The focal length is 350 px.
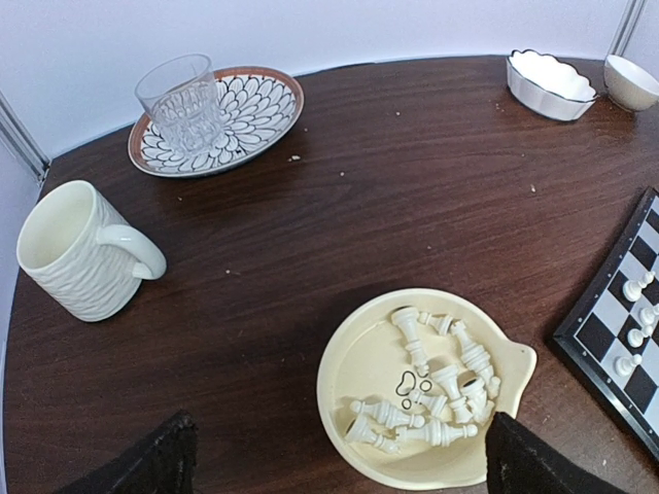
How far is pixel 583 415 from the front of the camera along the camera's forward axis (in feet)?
0.67

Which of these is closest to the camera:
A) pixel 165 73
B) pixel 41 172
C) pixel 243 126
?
pixel 165 73

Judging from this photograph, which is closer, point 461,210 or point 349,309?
point 349,309

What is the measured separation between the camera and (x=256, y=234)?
0.30 metres

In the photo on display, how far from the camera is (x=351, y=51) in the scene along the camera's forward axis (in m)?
0.46

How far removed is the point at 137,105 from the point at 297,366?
449 mm

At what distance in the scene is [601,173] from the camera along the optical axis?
1.093ft

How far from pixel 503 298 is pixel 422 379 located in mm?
99

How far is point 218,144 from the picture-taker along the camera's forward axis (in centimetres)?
35.5

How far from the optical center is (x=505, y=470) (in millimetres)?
78

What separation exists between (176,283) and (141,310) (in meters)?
0.04

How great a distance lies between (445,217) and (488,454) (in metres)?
0.24

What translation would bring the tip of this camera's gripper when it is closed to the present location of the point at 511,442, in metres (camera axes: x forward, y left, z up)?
(-0.017, -0.045, 0.003)

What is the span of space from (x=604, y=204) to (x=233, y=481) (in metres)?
0.44

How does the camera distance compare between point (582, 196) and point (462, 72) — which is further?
point (462, 72)

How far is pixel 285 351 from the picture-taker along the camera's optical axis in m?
0.24

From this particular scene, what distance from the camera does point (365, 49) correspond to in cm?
46.2

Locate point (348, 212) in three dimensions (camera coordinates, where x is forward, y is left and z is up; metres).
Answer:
(0.309, -0.008, 0.040)

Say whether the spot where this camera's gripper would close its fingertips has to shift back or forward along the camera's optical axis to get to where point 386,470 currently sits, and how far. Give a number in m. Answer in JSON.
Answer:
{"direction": "forward", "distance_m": 0.087}

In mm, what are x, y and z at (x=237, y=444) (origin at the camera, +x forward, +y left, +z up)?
(209, 70, -129)

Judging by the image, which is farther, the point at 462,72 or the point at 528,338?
the point at 462,72

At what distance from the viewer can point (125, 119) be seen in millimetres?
434

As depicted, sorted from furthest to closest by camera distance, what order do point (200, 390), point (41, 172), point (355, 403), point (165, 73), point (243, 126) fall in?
point (41, 172) > point (243, 126) > point (165, 73) > point (200, 390) > point (355, 403)

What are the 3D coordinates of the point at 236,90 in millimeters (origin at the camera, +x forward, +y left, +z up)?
(401, 133, 217)

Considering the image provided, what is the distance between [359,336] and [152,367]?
0.17 m

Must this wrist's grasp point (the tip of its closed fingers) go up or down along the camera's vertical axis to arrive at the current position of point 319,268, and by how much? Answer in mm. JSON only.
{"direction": "up", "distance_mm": 44}

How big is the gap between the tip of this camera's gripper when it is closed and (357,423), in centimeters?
11.4
